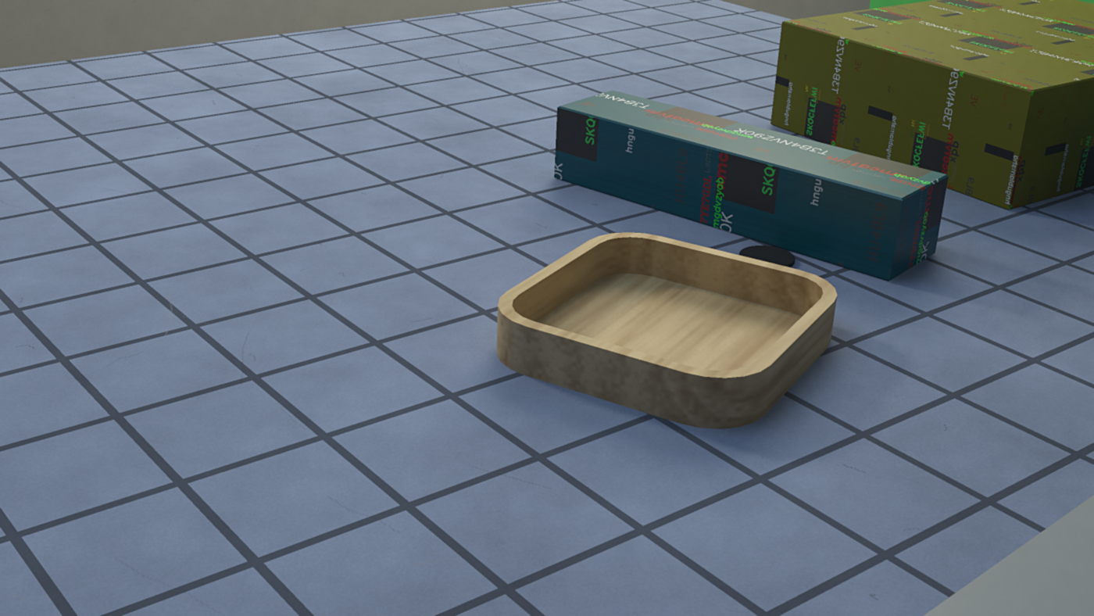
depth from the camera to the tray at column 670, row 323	52 cm.
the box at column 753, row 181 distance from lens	60 cm.
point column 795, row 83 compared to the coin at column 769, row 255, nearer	The coin at column 769, row 255.
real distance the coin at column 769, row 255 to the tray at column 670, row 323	9 cm.
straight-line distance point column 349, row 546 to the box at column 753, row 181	29 cm.
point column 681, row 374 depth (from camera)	44 cm.
